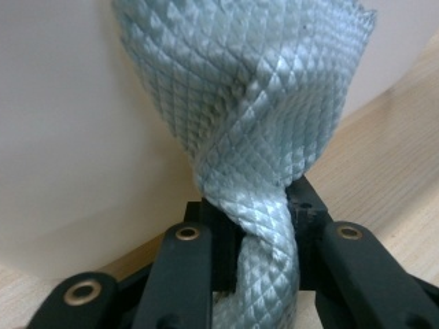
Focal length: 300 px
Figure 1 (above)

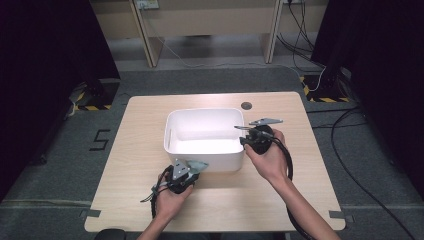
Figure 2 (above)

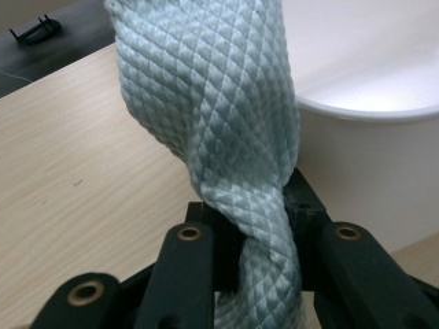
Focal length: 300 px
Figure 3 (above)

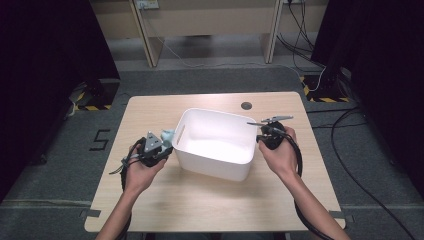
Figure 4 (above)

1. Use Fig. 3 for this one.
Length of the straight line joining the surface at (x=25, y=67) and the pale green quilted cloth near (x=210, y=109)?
189.2 centimeters
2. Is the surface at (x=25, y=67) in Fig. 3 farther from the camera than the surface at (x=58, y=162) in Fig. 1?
yes
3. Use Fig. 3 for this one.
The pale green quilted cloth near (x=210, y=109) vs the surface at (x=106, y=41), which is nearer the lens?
the pale green quilted cloth near (x=210, y=109)
